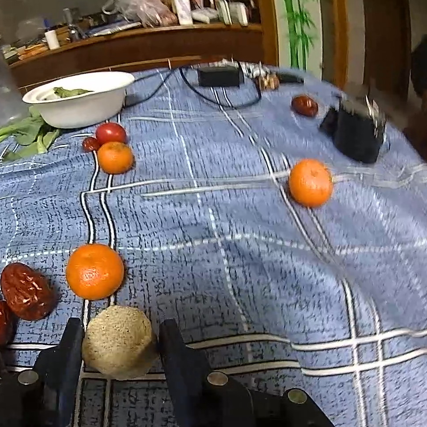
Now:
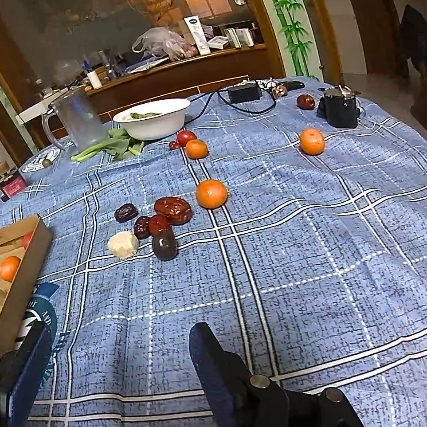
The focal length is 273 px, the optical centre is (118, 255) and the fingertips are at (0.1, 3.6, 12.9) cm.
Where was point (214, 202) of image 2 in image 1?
[90, 292]
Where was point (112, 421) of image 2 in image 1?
out of view
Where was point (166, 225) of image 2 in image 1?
[5, 323]
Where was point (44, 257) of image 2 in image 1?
out of view
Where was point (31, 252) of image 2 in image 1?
out of view
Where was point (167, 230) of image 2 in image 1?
[2, 335]
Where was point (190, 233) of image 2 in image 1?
[38, 348]
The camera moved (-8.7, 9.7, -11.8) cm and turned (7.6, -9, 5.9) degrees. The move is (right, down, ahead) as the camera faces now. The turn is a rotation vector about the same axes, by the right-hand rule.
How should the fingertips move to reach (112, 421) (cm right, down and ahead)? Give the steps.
In image 1: out of view, so can't triangulate
Depth by eye ≈ 15.4 cm
Right of the camera ≈ -0.4 cm
Down from the camera ≈ 10.8 cm
Offset = (right, down, depth) − fingertips = (-0.4, 10.8, 15.4) − (0.1, 3.6, 12.9) = (-0.5, 7.2, 2.5) cm
Between the fingers? no
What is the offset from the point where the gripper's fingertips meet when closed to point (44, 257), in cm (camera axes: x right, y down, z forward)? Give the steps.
In image 1: out of view, so can't triangulate
Depth by eye ≈ 34.0 cm
Right of the camera ≈ -9.5 cm
Down from the camera ≈ 0.3 cm
Offset = (right, down, depth) − fingertips = (-9.5, 0.3, 34.0) − (0.1, 3.6, 12.9) = (-9.6, -3.3, 21.1) cm
Between the fingers? no
